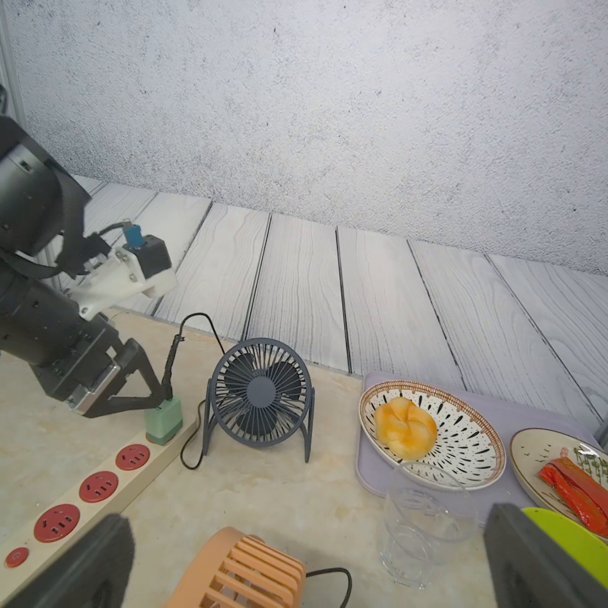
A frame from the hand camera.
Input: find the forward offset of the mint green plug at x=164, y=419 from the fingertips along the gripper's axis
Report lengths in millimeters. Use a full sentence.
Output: The axial distance from the jaws to the mint green plug at x=164, y=419 is 244 millimeters.
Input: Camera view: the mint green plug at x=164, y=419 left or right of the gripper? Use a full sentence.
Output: In the photo, the mint green plug at x=164, y=419 is found to the left of the gripper.
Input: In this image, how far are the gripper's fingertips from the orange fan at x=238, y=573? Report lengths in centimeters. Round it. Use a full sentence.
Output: From the end effector fingertips to the orange fan at x=238, y=573 it is 15 centimeters.
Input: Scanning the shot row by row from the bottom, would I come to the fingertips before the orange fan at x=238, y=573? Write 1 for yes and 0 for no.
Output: 0.
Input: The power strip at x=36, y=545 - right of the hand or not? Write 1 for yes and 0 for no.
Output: 0
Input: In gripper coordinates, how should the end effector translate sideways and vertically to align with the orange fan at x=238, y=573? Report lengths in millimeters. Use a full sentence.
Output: The alignment correction needed for the orange fan at x=238, y=573 in the gripper's frame is 34 millimeters left and 129 millimeters down.
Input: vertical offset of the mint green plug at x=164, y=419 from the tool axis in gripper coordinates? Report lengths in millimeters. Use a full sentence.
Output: In gripper coordinates, the vertical correction needed to align with the mint green plug at x=164, y=419 is 181 millimeters down.
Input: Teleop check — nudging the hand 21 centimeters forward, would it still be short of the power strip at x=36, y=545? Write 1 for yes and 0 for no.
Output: 0
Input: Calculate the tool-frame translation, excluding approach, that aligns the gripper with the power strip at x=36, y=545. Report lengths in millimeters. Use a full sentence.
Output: To center the power strip at x=36, y=545 on the tool axis, the gripper moves 246 millimeters left and 231 millimeters down.
